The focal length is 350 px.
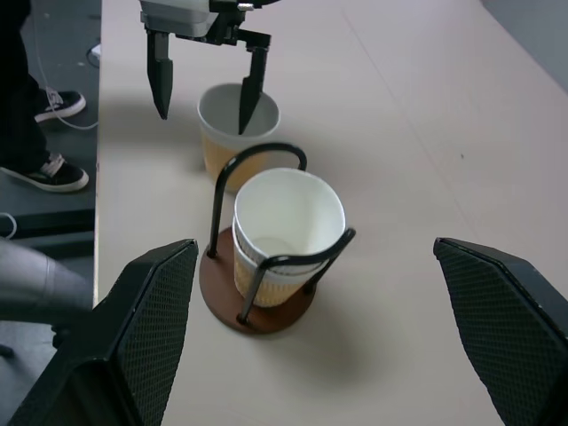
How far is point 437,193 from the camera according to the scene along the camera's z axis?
1.385ft

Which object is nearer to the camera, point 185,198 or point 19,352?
point 185,198

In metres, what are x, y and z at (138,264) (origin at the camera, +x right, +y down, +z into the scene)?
(-0.032, 0.011, 0.079)

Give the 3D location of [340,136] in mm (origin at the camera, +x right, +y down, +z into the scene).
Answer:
(76, -97, 440)

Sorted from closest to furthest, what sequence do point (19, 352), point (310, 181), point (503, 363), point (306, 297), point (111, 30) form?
point (503, 363) → point (310, 181) → point (306, 297) → point (111, 30) → point (19, 352)

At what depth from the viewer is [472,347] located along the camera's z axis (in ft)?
0.276

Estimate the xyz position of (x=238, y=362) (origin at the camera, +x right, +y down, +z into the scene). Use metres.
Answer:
(-0.033, 0.116, 0.272)

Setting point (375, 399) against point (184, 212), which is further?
point (184, 212)

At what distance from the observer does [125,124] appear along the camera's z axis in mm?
379

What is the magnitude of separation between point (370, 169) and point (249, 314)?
0.233m

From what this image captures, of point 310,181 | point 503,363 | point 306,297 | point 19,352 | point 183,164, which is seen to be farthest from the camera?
point 19,352

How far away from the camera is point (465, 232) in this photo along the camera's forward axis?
1.306 ft

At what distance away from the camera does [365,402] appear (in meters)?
0.275

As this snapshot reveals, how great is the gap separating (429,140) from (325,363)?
1.104 feet

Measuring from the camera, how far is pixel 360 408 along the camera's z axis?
272mm

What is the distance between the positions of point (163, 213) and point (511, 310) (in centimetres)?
30.5

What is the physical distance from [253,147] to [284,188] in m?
0.038

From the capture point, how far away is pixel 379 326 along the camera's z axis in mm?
312

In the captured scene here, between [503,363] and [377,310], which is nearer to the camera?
[503,363]

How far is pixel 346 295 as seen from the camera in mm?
322

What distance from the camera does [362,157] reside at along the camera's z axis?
1.403 ft

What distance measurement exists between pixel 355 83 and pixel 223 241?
0.334m

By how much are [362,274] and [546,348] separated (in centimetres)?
28.0
